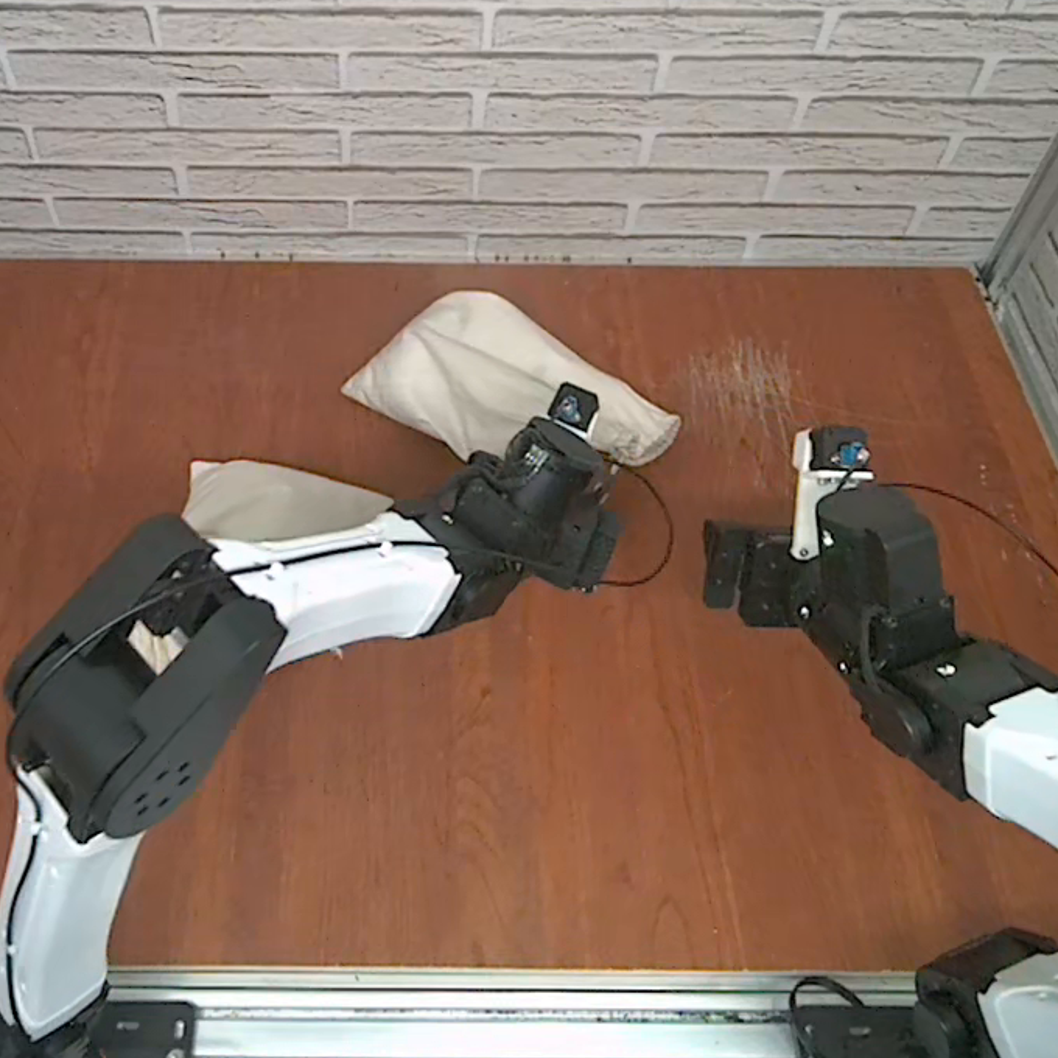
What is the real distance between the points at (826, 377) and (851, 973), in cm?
55.8
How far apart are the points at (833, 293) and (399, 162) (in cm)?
49.4
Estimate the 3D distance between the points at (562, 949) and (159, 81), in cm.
83.0
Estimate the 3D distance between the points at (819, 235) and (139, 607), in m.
0.948
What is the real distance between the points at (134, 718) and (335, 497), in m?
0.472
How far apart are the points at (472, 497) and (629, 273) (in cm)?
55.3
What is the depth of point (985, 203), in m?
1.201
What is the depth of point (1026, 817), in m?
0.574
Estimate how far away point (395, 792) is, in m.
0.876
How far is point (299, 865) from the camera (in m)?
0.838
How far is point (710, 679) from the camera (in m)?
0.938
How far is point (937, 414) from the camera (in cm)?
111.3
